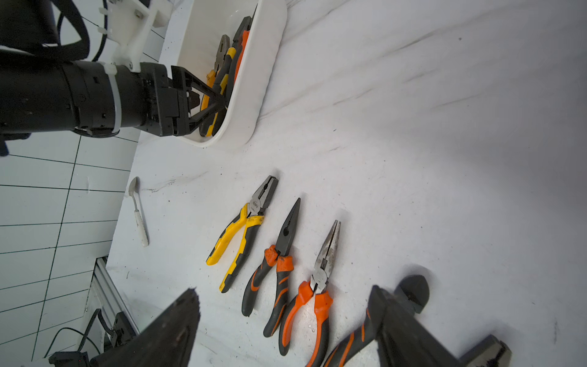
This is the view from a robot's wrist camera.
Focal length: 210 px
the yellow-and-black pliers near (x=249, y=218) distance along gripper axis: 17 centimeters
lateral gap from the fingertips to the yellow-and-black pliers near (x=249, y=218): left 5 centimeters
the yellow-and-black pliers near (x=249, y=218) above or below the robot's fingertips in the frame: above
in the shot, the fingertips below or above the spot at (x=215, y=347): above
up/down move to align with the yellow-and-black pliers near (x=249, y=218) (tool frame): down 8 centimeters
